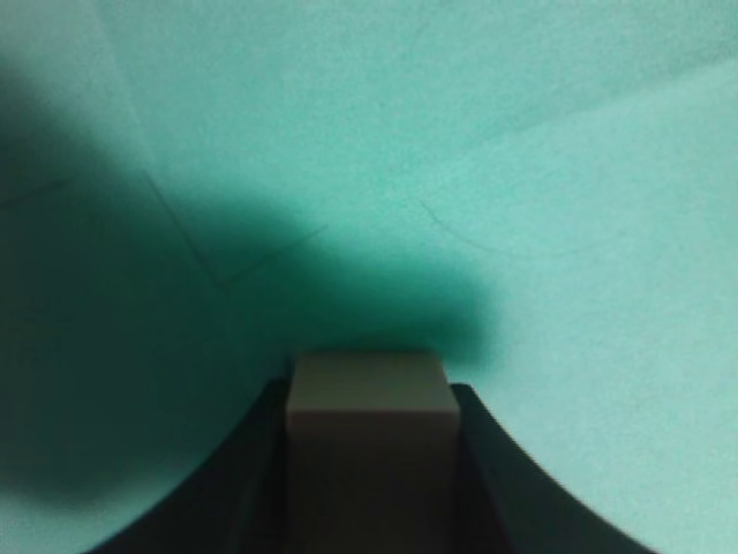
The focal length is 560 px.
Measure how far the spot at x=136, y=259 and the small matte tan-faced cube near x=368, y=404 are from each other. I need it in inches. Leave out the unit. 2.3
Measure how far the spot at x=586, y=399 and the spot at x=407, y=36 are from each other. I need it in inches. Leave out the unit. 3.5
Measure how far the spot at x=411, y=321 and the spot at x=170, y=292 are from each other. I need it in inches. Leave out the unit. 2.1
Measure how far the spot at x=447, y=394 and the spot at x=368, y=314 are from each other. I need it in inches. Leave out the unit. 1.1
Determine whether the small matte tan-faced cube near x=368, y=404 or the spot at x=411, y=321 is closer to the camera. small matte tan-faced cube near x=368, y=404
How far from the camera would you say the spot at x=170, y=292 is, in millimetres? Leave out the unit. 120
